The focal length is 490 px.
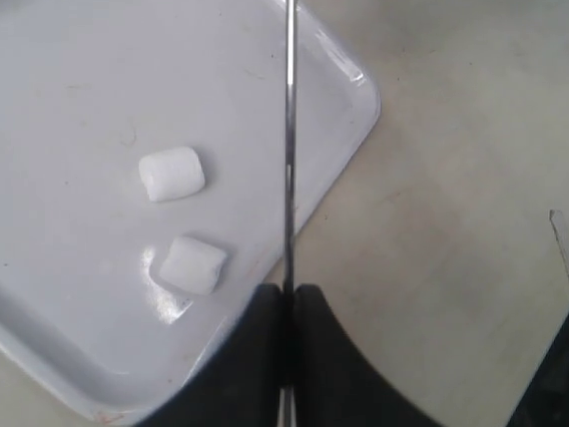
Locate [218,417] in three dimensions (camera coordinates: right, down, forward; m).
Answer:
(-0.009, 0.027, 0.067)

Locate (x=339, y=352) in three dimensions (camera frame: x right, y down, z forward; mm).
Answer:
(9, 24, 87)

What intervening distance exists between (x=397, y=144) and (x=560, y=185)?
0.177 meters

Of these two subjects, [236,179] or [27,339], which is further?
[236,179]

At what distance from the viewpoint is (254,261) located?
25.2cm

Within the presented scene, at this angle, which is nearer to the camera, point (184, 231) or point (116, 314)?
point (116, 314)

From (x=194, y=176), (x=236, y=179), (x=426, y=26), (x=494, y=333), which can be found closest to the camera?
(x=194, y=176)

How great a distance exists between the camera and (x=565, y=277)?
0.383 meters

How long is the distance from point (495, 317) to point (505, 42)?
26.2cm

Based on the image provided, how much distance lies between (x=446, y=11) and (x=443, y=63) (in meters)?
0.061

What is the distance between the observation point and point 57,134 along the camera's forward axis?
0.225m

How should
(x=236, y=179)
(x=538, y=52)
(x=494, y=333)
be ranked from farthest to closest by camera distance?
(x=538, y=52), (x=494, y=333), (x=236, y=179)

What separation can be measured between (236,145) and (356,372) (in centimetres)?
20.3

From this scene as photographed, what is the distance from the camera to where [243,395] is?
7.3 centimetres

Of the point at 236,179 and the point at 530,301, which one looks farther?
the point at 530,301

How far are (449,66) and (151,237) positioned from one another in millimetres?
286

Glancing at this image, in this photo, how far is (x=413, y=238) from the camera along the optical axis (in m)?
0.318

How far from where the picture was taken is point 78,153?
0.227m

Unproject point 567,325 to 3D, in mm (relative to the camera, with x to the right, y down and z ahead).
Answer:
(209, 82, 374)

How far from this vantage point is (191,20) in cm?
28.1

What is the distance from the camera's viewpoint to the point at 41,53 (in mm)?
233

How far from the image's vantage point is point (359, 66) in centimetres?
32.8

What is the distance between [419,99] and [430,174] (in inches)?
2.40
